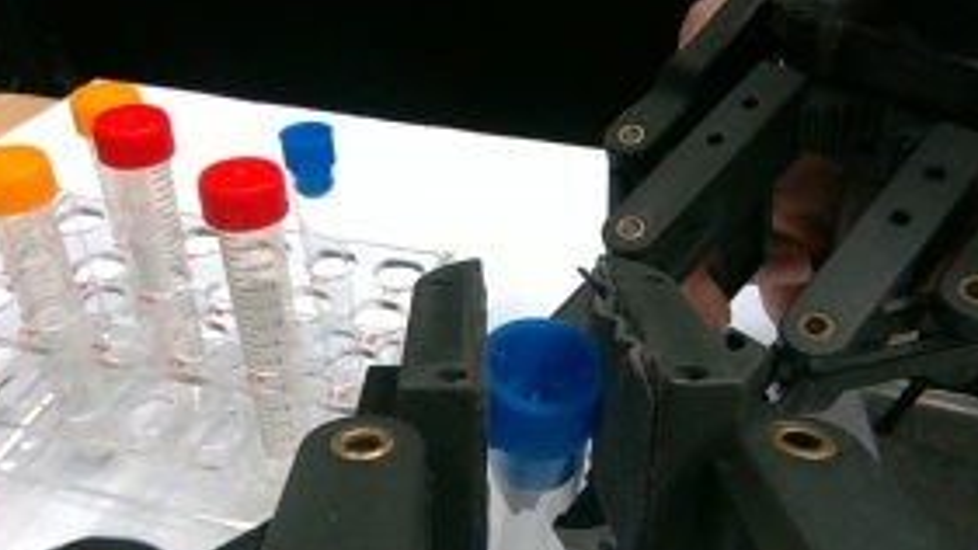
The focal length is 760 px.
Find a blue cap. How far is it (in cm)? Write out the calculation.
Pixel: (541, 349)
Opposite edges: (544, 321), (544, 489)
Span in the image = 489 - 321 = 168 px
Actual span ~ 2.0 cm
Depth = focal length * actual span / span in the image = 760 * 2.0 / 168 = 9.0 cm
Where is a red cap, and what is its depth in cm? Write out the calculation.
Pixel: (241, 182)
Opposite edges: (200, 194), (283, 194)
Span in the image = 283 - 200 = 83 px
Actual span ~ 2.0 cm
Depth = focal length * actual span / span in the image = 760 * 2.0 / 83 = 18.3 cm
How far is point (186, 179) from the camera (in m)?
0.442
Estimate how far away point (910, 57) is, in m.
0.130
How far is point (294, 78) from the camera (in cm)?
116.1
